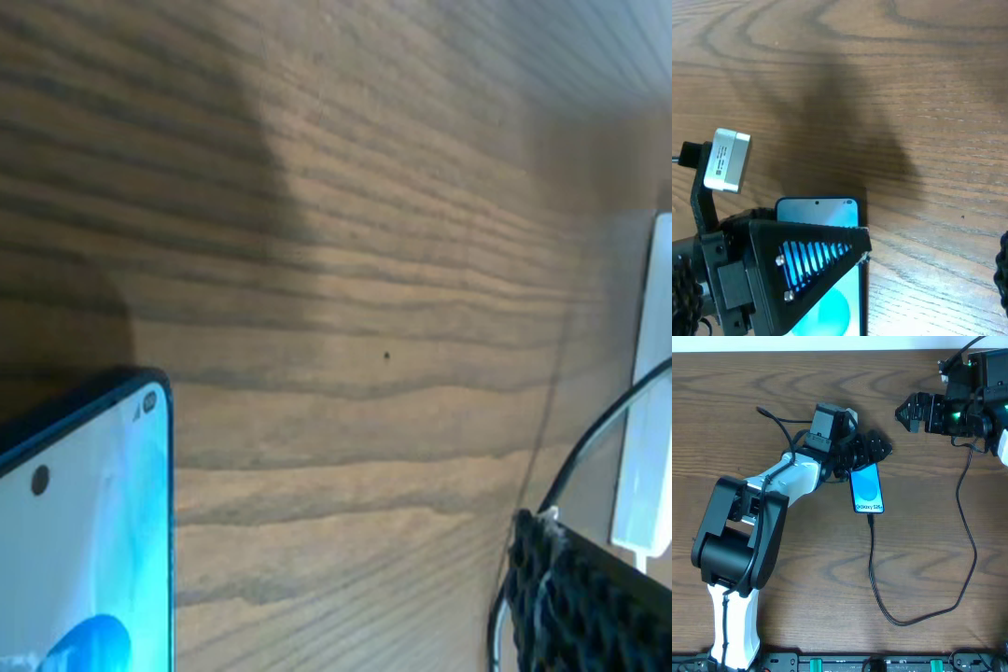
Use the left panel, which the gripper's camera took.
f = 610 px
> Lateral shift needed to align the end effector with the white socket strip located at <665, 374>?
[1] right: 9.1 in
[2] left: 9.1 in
1
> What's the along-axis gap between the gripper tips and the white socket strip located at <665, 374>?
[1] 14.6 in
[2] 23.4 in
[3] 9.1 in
3
